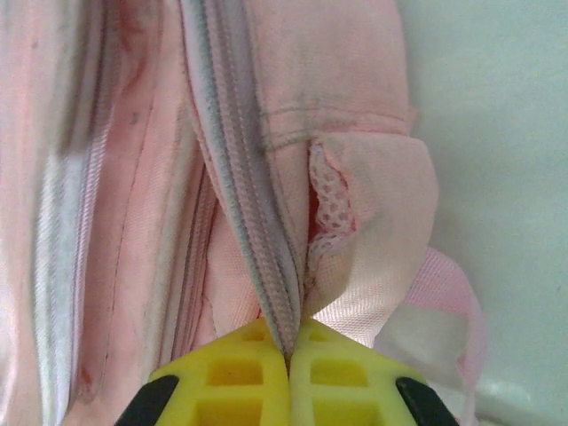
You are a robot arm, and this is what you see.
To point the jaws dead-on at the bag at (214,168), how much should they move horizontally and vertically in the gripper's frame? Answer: 1.6 cm to the left, 4.8 cm up
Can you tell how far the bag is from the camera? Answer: ~7.3 cm
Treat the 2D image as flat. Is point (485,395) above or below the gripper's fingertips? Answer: below
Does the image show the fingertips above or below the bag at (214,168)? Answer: below
